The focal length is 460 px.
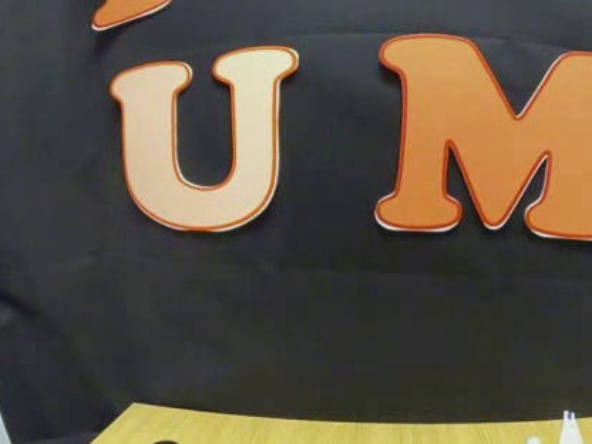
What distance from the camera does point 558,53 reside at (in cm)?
41.1

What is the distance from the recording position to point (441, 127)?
0.446m

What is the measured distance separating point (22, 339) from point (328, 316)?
46.8 cm

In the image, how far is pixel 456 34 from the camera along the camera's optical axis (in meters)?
0.434

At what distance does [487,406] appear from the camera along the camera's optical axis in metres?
0.481

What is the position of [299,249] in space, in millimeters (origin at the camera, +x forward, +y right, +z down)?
(502, 4, 34)

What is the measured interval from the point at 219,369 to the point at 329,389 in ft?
0.464

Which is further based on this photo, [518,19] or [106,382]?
[106,382]

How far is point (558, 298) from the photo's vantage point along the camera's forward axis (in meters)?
0.448

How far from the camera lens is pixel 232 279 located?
1.710 feet

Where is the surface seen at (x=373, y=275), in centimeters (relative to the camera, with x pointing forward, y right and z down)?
(49.0, 8.5, 6.6)

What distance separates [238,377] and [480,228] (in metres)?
0.355

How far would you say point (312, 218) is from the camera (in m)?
0.495

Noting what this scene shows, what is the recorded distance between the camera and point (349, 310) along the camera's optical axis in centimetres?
49.9

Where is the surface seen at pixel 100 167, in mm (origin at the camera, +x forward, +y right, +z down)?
(538, -248, -85)

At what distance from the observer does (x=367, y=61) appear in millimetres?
460

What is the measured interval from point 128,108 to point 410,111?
0.330 m

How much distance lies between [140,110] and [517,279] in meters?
0.494

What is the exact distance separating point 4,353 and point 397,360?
592 millimetres
